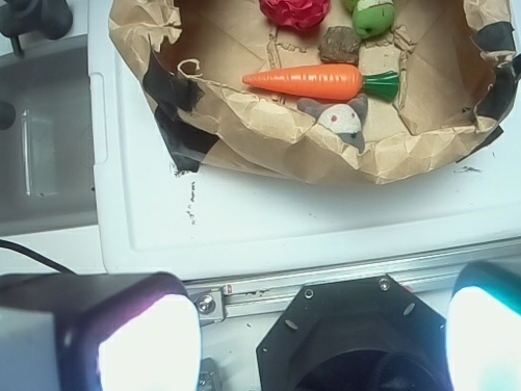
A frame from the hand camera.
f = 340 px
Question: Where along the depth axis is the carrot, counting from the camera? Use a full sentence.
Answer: The distance from the camera to the carrot is 0.276 m.

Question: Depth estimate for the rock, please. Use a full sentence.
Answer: The rock has a depth from the camera of 0.279 m.

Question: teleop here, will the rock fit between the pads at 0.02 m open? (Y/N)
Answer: N

